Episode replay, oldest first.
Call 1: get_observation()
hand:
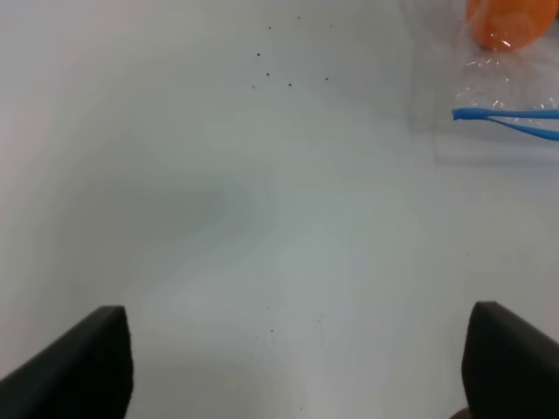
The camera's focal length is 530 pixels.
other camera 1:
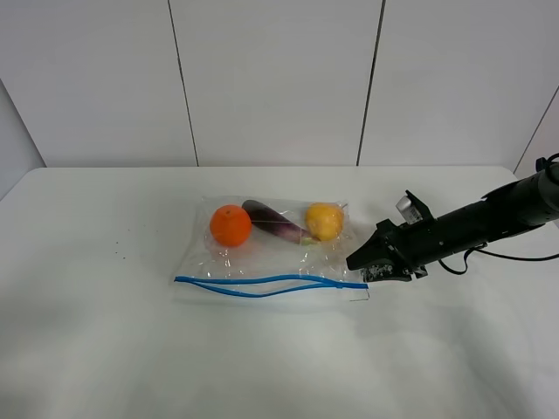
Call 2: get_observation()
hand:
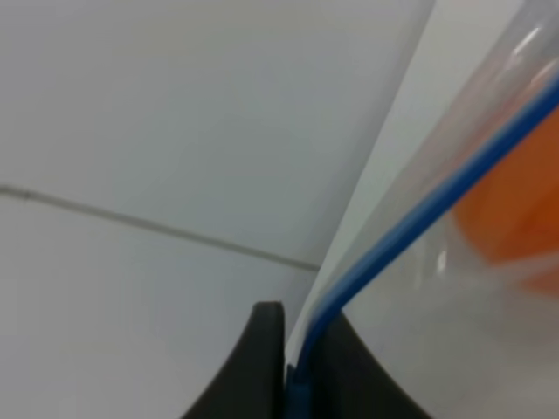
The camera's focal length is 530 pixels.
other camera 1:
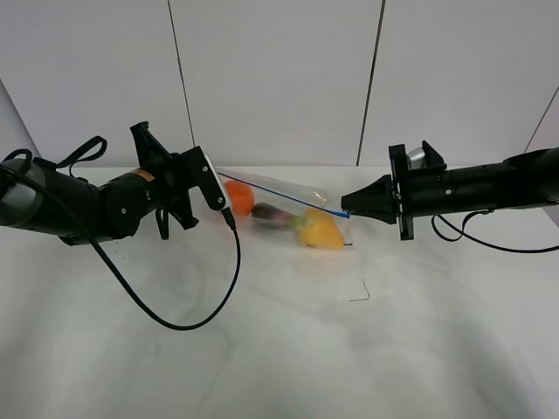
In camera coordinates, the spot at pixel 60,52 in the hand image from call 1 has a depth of 0.295 meters.
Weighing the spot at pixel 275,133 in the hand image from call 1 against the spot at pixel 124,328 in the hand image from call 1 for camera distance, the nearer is the spot at pixel 124,328 in the hand image from call 1.
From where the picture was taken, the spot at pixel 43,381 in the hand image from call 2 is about 0.371 meters away.
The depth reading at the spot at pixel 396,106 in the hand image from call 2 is 0.358 meters.
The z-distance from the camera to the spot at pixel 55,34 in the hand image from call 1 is 0.297 meters.
